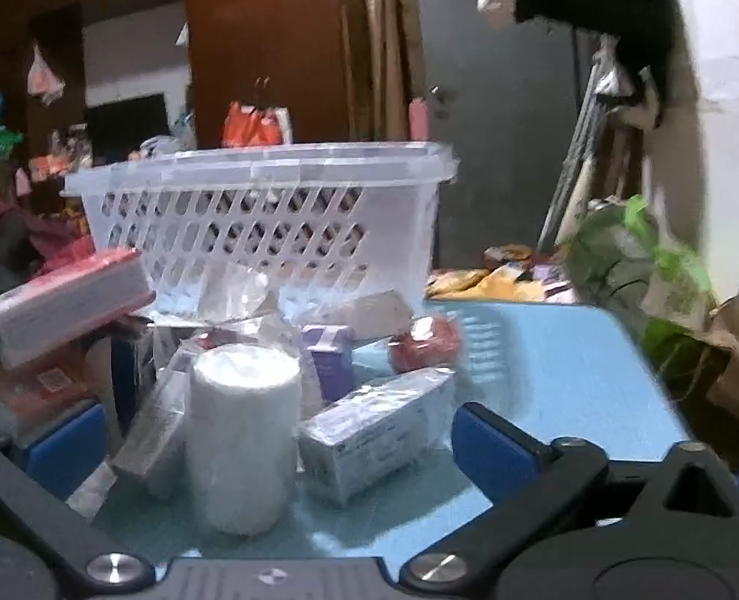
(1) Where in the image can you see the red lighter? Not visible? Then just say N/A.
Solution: N/A
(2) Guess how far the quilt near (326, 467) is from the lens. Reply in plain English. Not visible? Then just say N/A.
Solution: N/A
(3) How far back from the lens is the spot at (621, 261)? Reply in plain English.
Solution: The spot at (621, 261) has a depth from the camera of 3.0 feet.
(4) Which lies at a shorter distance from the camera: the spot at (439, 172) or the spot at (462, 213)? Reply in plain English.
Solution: In the comparison between the spot at (439, 172) and the spot at (462, 213), the closer to the camera is the spot at (439, 172).
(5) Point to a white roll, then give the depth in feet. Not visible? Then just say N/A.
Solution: (244, 437), 0.6 feet
